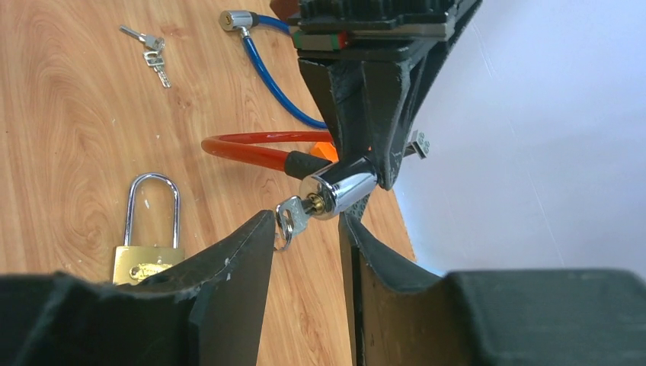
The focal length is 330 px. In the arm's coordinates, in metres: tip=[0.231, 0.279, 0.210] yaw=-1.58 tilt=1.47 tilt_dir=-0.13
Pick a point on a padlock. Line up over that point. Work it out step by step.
Padlock: at (140, 261)
Spot straight below the gripper: (297, 223)
Offset right in the picture ~ -0.003 m
Offset up in the picture ~ 0.016 m, after correcting for the viewing angle (in raw pixels, the point is below the landing spot)
Picture right, in the arm's axes = (cos(yaw), sin(yaw)) = (cos(-1.58), sin(-1.58)) = (-0.009, -1.000)
Picture up, in the arm's axes = (-sin(yaw), cos(yaw)) = (1.000, -0.009)
Move = offset right * picture right + offset up * picture up = -0.003 * (-0.009, -1.000) + 0.016 * (1.000, -0.009) = (0.016, 0.003) m
New position = tip + move = (0.231, 0.279) + (0.016, 0.003) = (0.247, 0.282) m
Distance to move = sqrt(0.016**2 + 0.003**2) = 0.016 m
Lined up before moving (within 0.02 m)? 0.016 < 0.02, so yes
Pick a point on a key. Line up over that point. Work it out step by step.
Key: at (153, 42)
Spot straight below the gripper: (297, 223)
Offset right in the picture ~ -0.052 m
Offset up in the picture ~ 0.242 m
Picture right, in the arm's axes = (cos(yaw), sin(yaw)) = (cos(-1.58), sin(-1.58)) = (-0.009, -1.000)
Picture up, in the arm's axes = (-sin(yaw), cos(yaw)) = (1.000, -0.009)
Move = offset right * picture right + offset up * picture up = -0.052 * (-0.009, -1.000) + 0.242 * (1.000, -0.009) = (0.242, 0.050) m
New position = tip + move = (0.231, 0.279) + (0.242, 0.050) = (0.473, 0.329) m
Distance to move = sqrt(0.242**2 + 0.050**2) = 0.247 m
Lined up before moving (within 0.02 m)? 0.247 >= 0.02, so no
